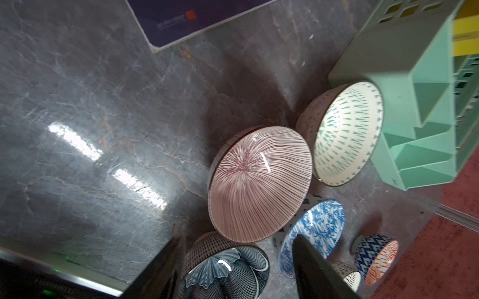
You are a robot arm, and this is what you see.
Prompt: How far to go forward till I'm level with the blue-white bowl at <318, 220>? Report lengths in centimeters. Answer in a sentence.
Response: To be level with the blue-white bowl at <318, 220>, the gripper must still advance 13.1 cm.

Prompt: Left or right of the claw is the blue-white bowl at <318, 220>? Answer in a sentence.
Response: Relative to the end effector, the blue-white bowl at <318, 220> falls on the right.

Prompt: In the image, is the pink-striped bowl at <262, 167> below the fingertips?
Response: No.

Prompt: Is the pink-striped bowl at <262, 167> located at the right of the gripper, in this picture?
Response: yes

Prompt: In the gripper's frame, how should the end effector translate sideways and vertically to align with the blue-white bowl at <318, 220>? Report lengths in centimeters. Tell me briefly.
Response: Move the gripper 13.1 cm right and 13.3 cm down.

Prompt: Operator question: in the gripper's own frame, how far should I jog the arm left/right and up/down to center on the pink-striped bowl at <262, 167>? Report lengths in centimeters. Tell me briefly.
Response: You'd move 3.0 cm right and 2.5 cm down.

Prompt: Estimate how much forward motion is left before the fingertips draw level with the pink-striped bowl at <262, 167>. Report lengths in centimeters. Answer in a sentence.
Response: Moving straight along its axis, the tool tip reaches the level of the pink-striped bowl at <262, 167> after 11.3 cm.

